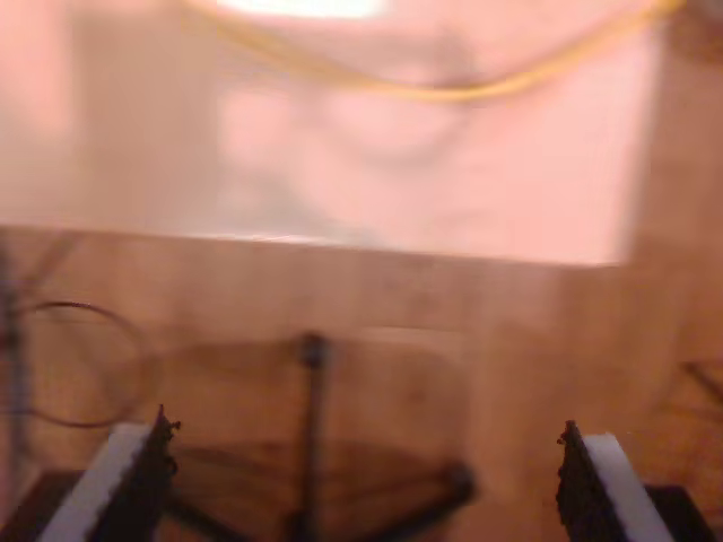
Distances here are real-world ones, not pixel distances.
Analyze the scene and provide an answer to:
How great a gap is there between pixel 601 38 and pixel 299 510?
245 millimetres

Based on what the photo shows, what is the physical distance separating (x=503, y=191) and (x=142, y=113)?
13.7cm

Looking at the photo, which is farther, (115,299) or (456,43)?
(115,299)

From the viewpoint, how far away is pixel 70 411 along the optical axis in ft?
1.02

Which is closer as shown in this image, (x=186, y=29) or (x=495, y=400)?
(x=186, y=29)

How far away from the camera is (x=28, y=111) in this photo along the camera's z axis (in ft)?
0.80

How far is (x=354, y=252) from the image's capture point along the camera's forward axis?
28.2cm

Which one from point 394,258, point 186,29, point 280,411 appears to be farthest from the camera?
point 280,411

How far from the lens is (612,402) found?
1.076 ft

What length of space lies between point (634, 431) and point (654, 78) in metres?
0.17

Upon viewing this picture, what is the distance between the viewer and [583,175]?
10.61 inches

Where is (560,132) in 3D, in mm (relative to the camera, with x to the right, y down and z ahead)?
(73, -52, 262)

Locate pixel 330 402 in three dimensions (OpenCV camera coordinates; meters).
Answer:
(-0.018, 0.061, 0.315)

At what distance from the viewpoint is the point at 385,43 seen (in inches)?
9.67

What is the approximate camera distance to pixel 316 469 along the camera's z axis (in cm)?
32.5

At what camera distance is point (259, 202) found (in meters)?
0.26

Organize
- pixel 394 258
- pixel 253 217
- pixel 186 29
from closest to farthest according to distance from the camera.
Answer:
pixel 186 29
pixel 253 217
pixel 394 258

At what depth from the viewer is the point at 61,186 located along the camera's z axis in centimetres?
25.3

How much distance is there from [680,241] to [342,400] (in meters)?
0.17

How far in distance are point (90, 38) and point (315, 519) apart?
0.23m

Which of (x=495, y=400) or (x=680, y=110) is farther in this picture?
(x=495, y=400)

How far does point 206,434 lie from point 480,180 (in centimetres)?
17.0

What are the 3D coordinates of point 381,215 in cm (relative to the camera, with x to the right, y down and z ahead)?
(0.4, -2.1, 26.7)
